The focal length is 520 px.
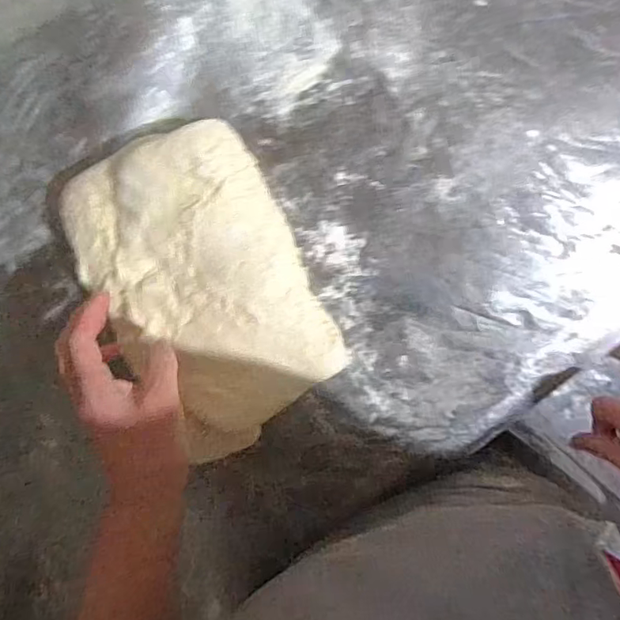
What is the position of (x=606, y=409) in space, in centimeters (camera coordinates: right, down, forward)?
(22.5, 7.2, 42.9)

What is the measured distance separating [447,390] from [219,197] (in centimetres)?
25.0

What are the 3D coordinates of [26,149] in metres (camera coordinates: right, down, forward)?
(-0.259, -0.146, 0.439)

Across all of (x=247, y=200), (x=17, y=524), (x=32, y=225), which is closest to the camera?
(x=247, y=200)

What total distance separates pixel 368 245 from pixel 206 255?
0.464 ft

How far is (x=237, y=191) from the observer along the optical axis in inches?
15.58

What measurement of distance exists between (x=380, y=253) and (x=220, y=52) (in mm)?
226

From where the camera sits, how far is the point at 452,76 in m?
0.424

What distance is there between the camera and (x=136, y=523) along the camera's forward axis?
1.104 ft

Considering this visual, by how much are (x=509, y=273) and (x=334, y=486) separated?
234 millimetres

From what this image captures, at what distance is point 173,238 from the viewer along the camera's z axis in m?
0.398

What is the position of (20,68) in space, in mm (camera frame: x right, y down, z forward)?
(-263, -218, 427)

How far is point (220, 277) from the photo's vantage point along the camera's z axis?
0.398 m

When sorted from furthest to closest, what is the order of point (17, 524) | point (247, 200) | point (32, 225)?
1. point (17, 524)
2. point (32, 225)
3. point (247, 200)

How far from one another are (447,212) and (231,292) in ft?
0.636

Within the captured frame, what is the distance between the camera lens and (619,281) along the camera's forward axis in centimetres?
45.0

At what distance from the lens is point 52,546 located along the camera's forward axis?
48.9 cm

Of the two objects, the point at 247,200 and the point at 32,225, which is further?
the point at 32,225

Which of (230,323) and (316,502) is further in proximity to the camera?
(316,502)

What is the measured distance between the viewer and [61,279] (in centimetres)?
46.1

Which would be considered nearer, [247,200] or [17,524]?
[247,200]

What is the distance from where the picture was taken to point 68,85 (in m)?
0.429

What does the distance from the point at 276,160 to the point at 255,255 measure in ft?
0.335
